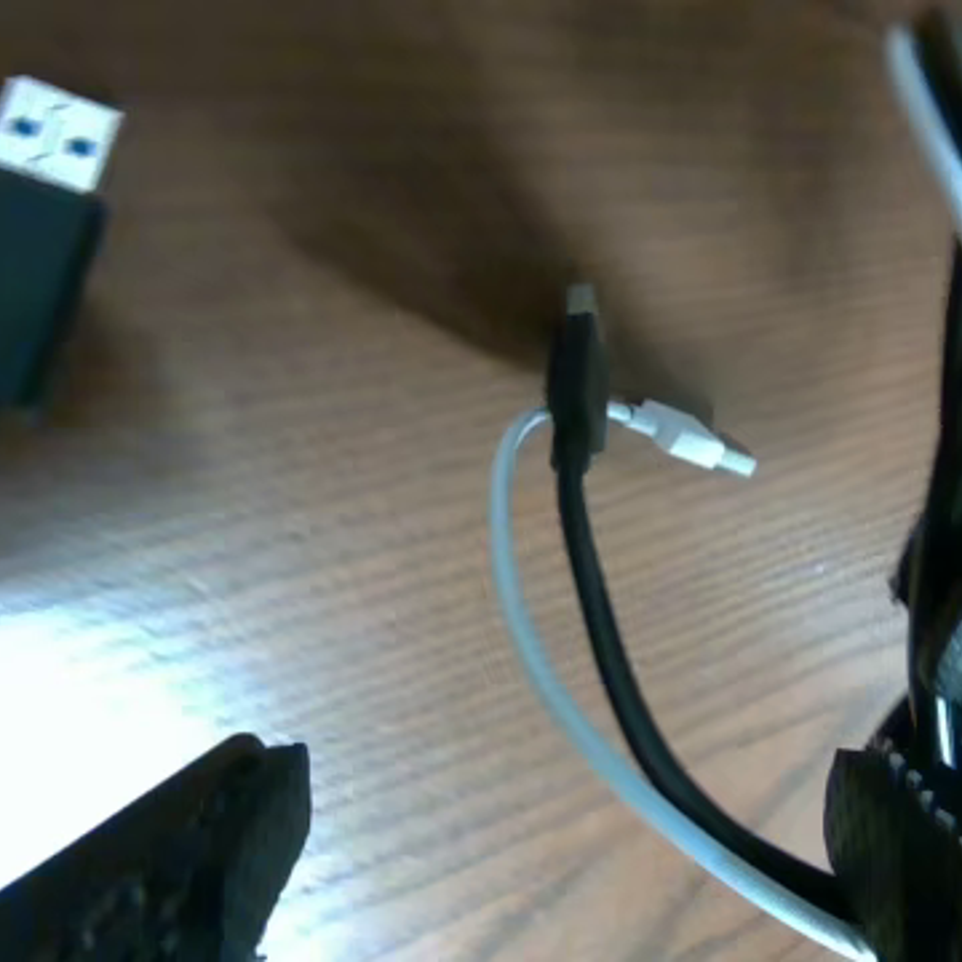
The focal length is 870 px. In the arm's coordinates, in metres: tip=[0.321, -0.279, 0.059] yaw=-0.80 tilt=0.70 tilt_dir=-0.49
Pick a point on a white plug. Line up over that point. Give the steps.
White plug: pixel (52, 129)
Spot straight below the gripper: (316, 599)
Offset right in the picture ≈ -0.031 m
Offset up in the picture ≈ 0.071 m
Picture right, in the arm's axes = (cos(yaw), sin(yaw)) = (cos(-0.80), sin(-0.80)) = (0.697, -0.717)
Picture up, in the arm's axes = (-sin(yaw), cos(yaw)) = (0.717, 0.697)
Move = offset right × picture right + offset up × picture up = -0.031 × (0.697, -0.717) + 0.071 × (0.717, 0.697) = (0.029, 0.072) m
Target = tip + move = (0.321, -0.279) + (0.029, 0.072) = (0.350, -0.207) m
Length of the move = √(0.029² + 0.072²) = 0.078 m
Lined up before the move (within 0.02 m)? 0.078 ≥ 0.02, so no
